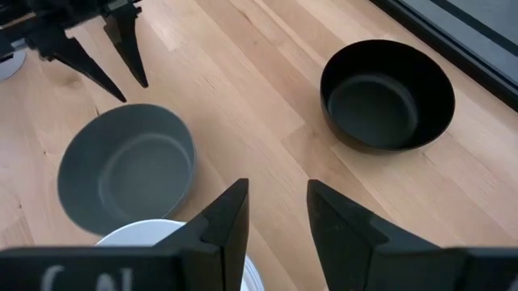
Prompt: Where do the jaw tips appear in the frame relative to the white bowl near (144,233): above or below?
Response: above

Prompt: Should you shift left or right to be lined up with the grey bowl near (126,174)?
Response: left

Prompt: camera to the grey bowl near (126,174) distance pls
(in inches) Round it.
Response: 14

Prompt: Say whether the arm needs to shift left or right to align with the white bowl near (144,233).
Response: left

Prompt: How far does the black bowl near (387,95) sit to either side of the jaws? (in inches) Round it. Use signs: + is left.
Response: -7

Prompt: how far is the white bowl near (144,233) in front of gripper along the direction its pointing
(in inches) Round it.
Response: 3

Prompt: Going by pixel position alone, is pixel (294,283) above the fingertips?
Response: no

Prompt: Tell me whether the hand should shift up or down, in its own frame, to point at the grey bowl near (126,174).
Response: down

